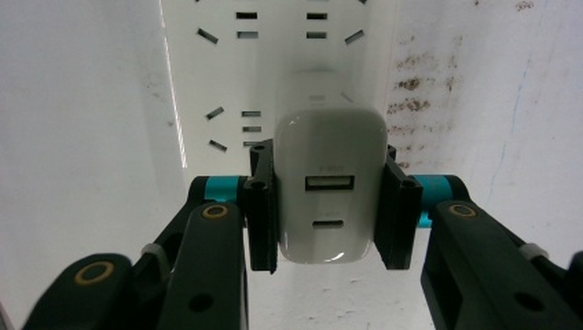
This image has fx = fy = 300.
Ignore everything else; how wide is the white charger plug located at <330, 129>? Use inches. Number only.
=> 1.3
The white charger plug located at <330, 129>: how long? Use inches. Number only.
=> 2.5
Measure the straight-line distance from the power strip located at <244, 41> to the white charger plug located at <330, 129>. Use inches. Number only.
=> 2.1
